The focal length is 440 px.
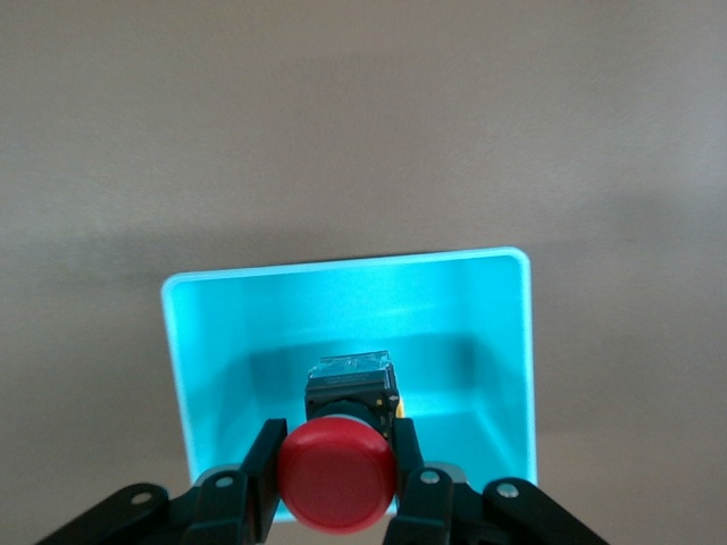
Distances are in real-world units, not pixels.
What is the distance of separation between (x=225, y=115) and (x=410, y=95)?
0.098 meters

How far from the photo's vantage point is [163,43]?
0.227 m

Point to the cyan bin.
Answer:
(176,340)

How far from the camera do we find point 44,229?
0.798 feet

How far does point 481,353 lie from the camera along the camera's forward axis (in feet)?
0.802

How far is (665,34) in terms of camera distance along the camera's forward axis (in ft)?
0.737

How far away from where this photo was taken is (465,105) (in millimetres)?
231

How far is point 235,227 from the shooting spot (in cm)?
24.3

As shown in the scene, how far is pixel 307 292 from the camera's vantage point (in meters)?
0.254

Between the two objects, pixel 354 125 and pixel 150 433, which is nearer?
pixel 354 125

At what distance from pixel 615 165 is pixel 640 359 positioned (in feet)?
0.369

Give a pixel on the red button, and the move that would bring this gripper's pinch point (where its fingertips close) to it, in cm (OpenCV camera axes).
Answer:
[339,475], offset (0.2, -0.2, -3.1)

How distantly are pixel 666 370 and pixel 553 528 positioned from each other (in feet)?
0.688

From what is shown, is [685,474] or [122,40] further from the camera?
[685,474]

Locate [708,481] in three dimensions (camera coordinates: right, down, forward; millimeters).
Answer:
(208, 125, 267)

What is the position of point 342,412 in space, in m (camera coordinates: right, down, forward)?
(-0.009, 0.048, 0.155)

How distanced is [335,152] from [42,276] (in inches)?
7.11

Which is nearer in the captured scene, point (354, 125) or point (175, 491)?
point (354, 125)

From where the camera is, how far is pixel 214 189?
0.784ft
